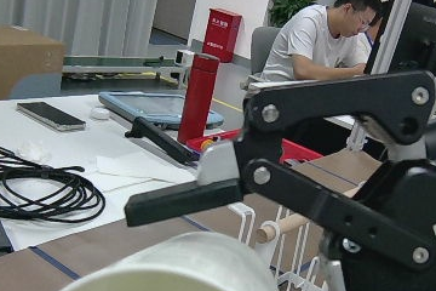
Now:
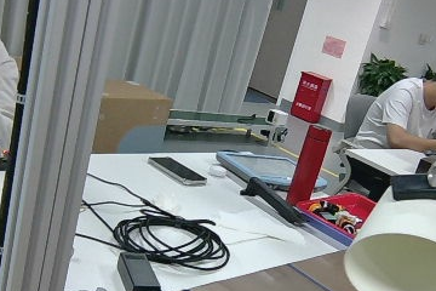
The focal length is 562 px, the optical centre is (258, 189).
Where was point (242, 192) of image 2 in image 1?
[127, 134]
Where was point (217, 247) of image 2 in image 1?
[89, 195]
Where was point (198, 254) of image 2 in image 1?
[65, 205]
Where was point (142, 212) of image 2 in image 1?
out of view
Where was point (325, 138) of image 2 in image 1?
[211, 68]
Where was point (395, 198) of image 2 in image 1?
moved
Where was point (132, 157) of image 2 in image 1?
out of view
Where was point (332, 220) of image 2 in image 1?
hidden
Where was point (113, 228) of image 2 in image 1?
out of view
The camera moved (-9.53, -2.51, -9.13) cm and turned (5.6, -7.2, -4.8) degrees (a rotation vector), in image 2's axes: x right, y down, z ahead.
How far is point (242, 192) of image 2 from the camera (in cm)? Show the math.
In image 1: (127, 134)
Lens distortion: small
Corrected for the turn = (127, 134) rotated by (-5.6, 7.2, 4.8) degrees = (203, 182)
Shift in x = 203 - 242 = -39 px
Pixels from centre = 203 - 258 = -55 px
Depth = (focal length * move right - pixels from centre * move ahead) / shift = (562 * (-9.53) - (-55) * (-9.13)) / (-39) = (-5355.86 - 502.15) / (-39) = -5858.01 / (-39) = 150.2 cm
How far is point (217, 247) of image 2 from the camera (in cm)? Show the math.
In image 1: (89, 195)
Lens distortion: small
Corrected for the turn = (89, 195) rotated by (-5.6, 7.2, 4.8) degrees = (161, 238)
Shift in x = 161 - 217 = -56 px
Pixels from centre = 161 - 258 = -97 px
Depth = (focal length * move right - pixels from centre * move ahead) / shift = (562 * (-9.53) - (-97) * (-9.13)) / (-56) = (-5355.86 - 885.61) / (-56) = -6241.47 / (-56) = 111.5 cm
